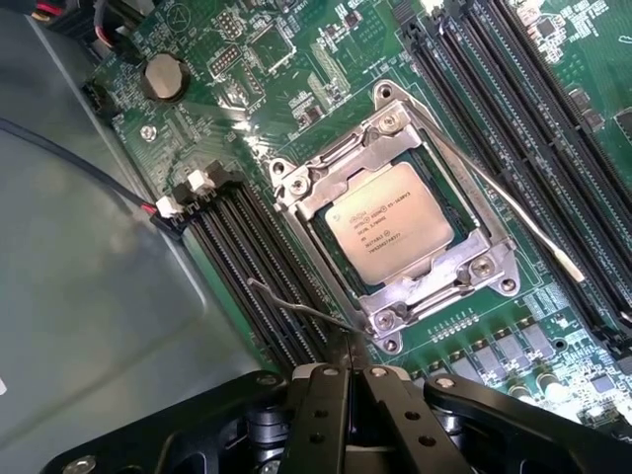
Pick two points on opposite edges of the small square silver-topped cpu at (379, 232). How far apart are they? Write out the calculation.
Physical size ≈ 4.4 cm
Opposite edges: (344, 253), (436, 200)
Apparent size = √((436 - 344)² + (253 - 200)²) = 106 px
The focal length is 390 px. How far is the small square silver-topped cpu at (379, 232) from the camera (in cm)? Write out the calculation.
Depth = focal length · physical size / apparent size = 390 · 4.4 / 106 = 16.2 cm
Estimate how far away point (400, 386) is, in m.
0.10
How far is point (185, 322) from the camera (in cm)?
17.2
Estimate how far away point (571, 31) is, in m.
0.14
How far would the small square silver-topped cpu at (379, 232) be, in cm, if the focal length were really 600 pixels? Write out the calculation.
Depth = focal length · physical size / apparent size = 600 · 4.4 / 106 = 24.9 cm
